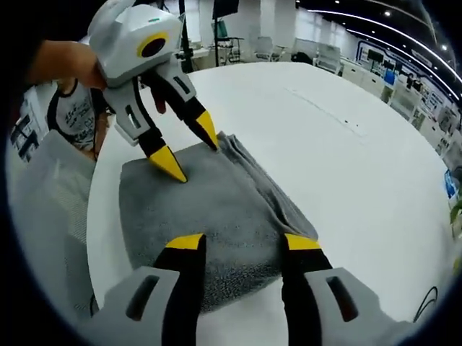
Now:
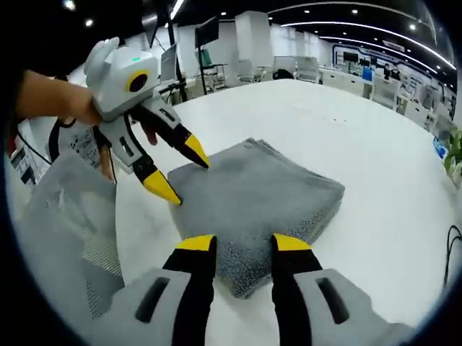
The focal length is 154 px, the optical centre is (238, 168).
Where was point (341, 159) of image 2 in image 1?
[338, 178]
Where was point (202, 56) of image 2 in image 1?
[218, 28]
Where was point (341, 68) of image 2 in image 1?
[364, 65]
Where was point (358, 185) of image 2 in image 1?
[349, 221]
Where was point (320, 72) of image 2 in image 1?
[342, 63]
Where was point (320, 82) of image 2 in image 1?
[340, 74]
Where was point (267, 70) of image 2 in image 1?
[286, 51]
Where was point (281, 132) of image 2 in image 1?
[274, 125]
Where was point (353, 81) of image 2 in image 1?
[374, 81]
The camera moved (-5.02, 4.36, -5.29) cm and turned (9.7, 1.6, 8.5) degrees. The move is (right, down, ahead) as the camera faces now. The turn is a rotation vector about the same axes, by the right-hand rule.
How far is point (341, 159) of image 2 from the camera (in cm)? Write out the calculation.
In image 1: (338, 178)
Lens distortion: too large to triangulate
Depth by eye ~ 24.9 cm
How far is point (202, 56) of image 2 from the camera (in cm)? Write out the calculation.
In image 1: (218, 28)
Lens distortion: too large to triangulate
Depth by eye ~ 153.8 cm
